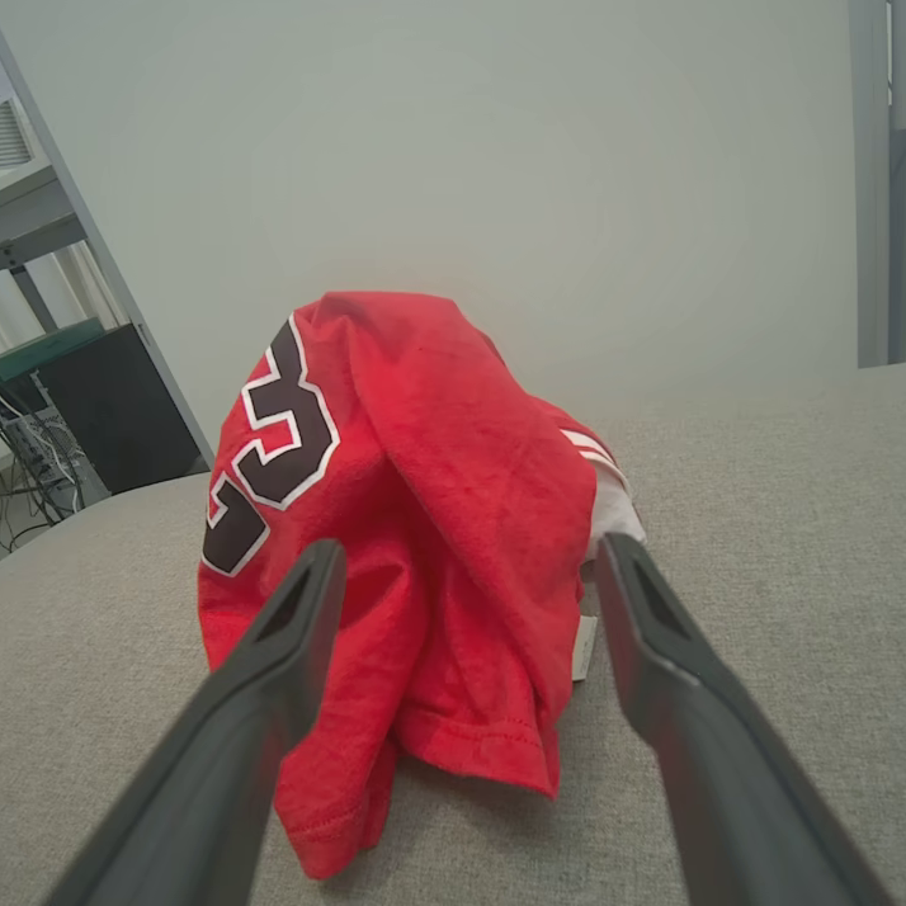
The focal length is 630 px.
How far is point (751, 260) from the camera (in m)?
0.679
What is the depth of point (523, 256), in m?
0.743
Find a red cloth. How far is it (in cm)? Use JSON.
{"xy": [432, 472], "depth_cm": 19.3}
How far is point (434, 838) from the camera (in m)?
0.217
